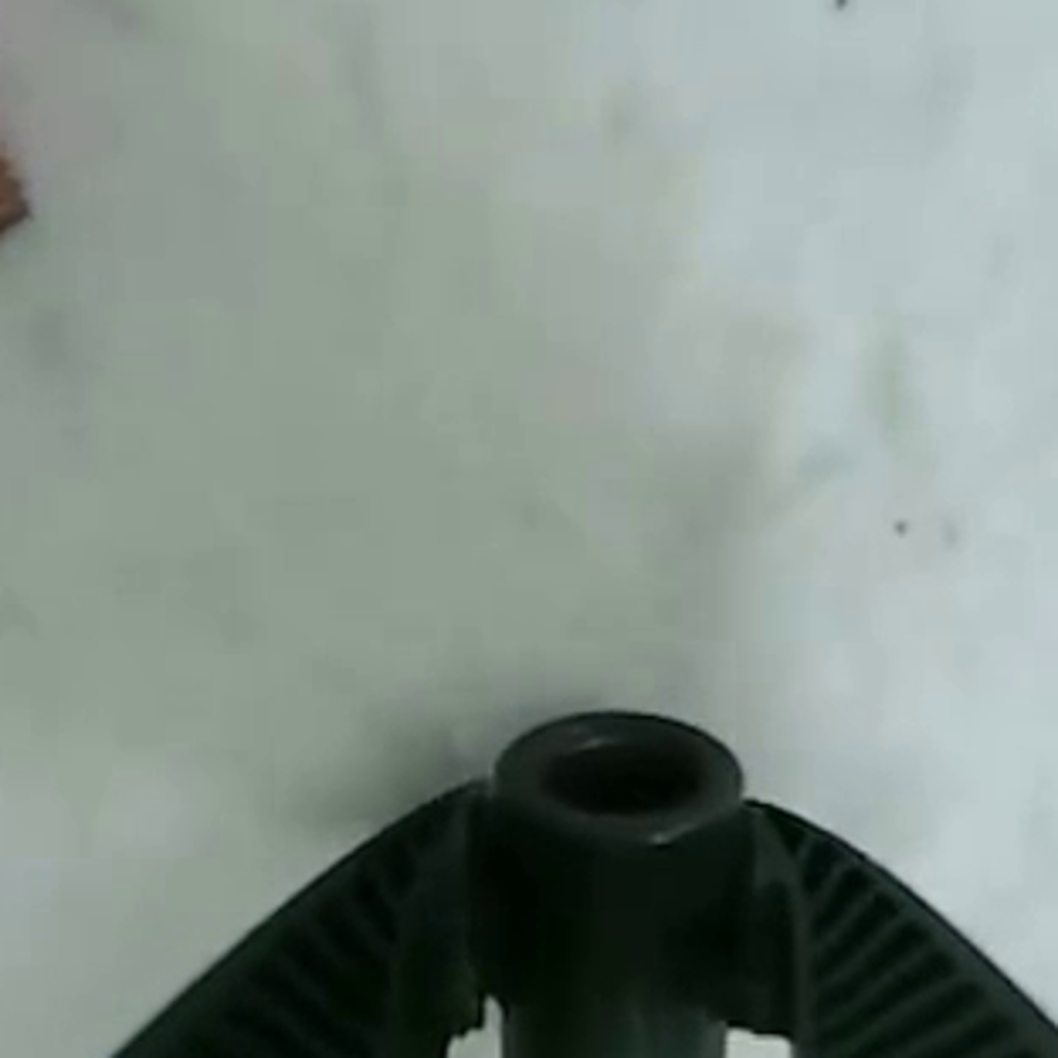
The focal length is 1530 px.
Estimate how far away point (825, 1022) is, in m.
0.10
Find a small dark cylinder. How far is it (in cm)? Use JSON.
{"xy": [612, 829], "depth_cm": 11.5}
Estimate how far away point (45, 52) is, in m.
0.11
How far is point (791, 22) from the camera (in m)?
0.12
